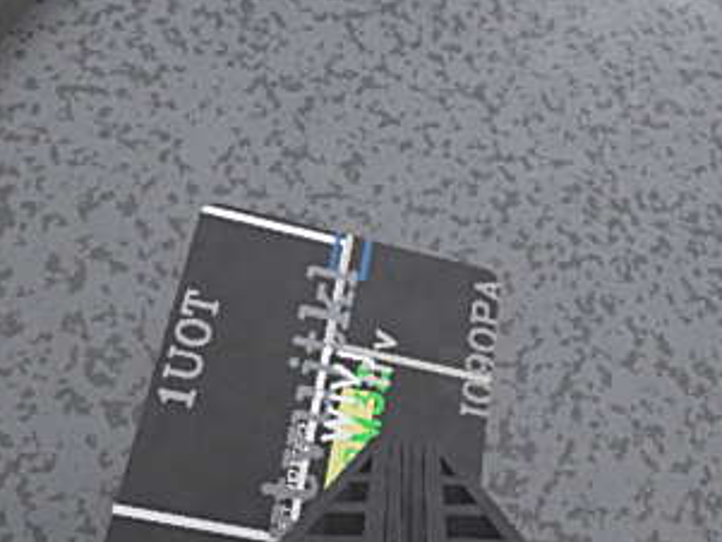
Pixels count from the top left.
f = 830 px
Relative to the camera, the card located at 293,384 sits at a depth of 134 millimetres.
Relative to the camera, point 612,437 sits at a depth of 144 millimetres.
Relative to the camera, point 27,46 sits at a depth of 144 millimetres.
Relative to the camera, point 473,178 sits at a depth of 155 millimetres.
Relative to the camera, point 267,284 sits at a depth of 139 millimetres.
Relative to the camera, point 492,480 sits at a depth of 137 millimetres.
